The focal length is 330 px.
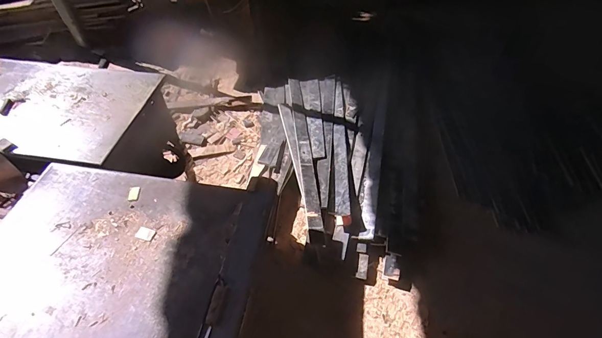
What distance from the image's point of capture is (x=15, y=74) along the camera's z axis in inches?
45.10

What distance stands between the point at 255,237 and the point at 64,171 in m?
0.569

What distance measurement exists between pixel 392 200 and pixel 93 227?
1.156 metres

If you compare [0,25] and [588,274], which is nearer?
[588,274]

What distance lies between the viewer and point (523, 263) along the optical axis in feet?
5.005

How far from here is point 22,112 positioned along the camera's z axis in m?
1.034

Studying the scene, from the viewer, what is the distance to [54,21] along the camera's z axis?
2.189 metres

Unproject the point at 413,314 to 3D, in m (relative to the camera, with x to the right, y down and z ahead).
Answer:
(0.448, 0.578, 1.322)

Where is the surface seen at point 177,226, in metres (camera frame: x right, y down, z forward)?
(-0.274, 0.128, 0.739)

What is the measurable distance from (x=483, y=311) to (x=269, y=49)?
213.3 cm

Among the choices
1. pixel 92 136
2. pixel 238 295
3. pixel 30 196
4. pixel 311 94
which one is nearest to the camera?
pixel 238 295

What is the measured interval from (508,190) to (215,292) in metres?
1.636

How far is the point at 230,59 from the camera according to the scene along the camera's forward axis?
7.955 feet

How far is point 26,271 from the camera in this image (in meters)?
0.670

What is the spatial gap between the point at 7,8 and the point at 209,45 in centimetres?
115.7

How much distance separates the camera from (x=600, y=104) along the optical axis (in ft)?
5.320

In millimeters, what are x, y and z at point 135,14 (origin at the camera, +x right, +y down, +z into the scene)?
(-1197, -1116, 2399)

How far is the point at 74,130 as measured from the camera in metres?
0.961

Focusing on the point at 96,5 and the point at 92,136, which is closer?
the point at 92,136

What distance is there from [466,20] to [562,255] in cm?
133.1

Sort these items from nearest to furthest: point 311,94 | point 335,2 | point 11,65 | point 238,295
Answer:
1. point 238,295
2. point 11,65
3. point 311,94
4. point 335,2

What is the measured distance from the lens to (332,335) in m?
1.295
